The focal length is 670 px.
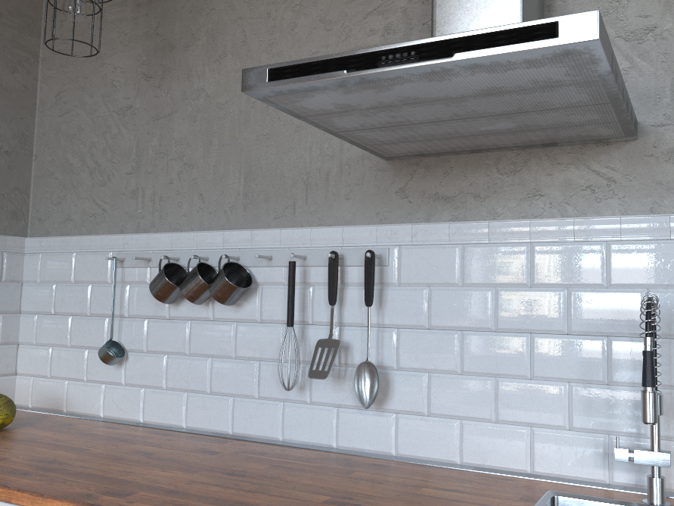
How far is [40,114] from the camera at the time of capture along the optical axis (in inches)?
111

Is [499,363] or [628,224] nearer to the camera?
[628,224]

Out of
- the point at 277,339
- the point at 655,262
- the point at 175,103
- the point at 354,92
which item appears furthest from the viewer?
the point at 175,103

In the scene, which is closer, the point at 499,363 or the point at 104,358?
the point at 499,363

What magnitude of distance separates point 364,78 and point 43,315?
1896mm

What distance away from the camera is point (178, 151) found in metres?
2.43

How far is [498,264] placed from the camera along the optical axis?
70.3 inches

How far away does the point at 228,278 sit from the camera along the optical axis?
2188mm

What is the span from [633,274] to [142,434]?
5.09ft

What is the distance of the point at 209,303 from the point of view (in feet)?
7.39

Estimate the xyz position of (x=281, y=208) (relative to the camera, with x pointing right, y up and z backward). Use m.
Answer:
(-0.18, 0.14, -2.19)

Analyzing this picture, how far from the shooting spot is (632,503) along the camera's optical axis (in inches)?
57.9

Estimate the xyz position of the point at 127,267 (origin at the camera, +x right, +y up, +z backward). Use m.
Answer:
(-0.75, -0.05, -2.44)

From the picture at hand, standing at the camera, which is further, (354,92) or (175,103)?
(175,103)

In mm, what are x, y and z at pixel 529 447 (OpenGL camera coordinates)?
(498, -501, -1714)

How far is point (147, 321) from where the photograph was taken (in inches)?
94.0

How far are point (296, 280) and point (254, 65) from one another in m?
0.77

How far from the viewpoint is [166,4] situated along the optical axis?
2516 millimetres

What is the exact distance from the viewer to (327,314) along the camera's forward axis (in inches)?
79.9

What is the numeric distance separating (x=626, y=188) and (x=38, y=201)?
2.24m

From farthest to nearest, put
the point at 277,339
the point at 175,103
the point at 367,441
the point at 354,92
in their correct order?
the point at 175,103 > the point at 277,339 > the point at 367,441 > the point at 354,92

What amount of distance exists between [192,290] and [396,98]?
1.06 meters

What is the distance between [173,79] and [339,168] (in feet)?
2.61
